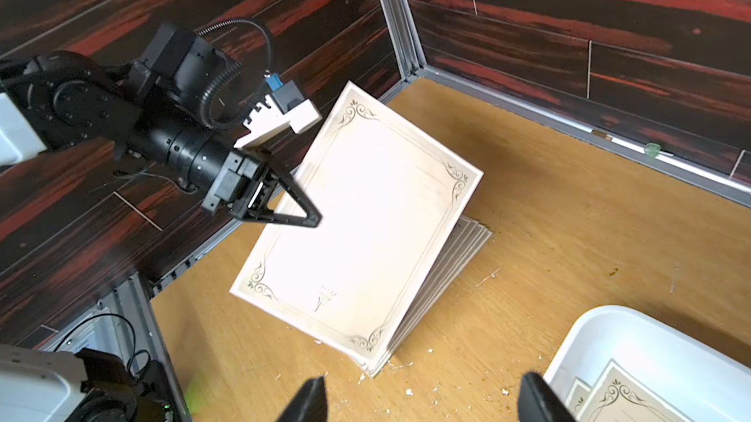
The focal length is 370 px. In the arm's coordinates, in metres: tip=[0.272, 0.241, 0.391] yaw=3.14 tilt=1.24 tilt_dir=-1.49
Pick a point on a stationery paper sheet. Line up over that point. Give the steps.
Stationery paper sheet: pixel (338, 275)
Spot straight below the gripper: below the picture
Gap right in the picture ≈ -0.152 m
Gap up in the picture ≈ 0.195 m
Picture right, in the arm's axes = (cos(yaw), sin(yaw)) = (cos(3.14), sin(3.14)) = (-1.000, 0.002)
Picture up, in the arm's axes = (-sin(yaw), cos(yaw)) = (-0.002, -1.000)
Move = gap right · picture right + gap up · picture up = -0.152 · (-1.000, 0.002) + 0.195 · (-0.002, -1.000) = (0.152, -0.195) m
New position = tip + move = (0.272, 0.241) + (0.152, -0.195) = (0.424, 0.046) m
Distance to move = √(0.152² + (-0.195)²) = 0.247 m
Lined up to begin with (within 0.02 m)? 0.247 ≥ 0.02, so no
